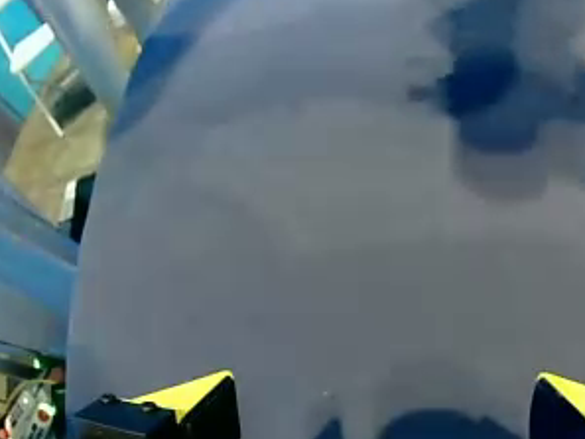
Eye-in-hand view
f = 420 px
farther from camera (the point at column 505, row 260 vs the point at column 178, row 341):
point at column 178, row 341
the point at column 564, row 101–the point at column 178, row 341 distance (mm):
353
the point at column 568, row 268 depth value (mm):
221
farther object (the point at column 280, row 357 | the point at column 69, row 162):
point at column 69, row 162
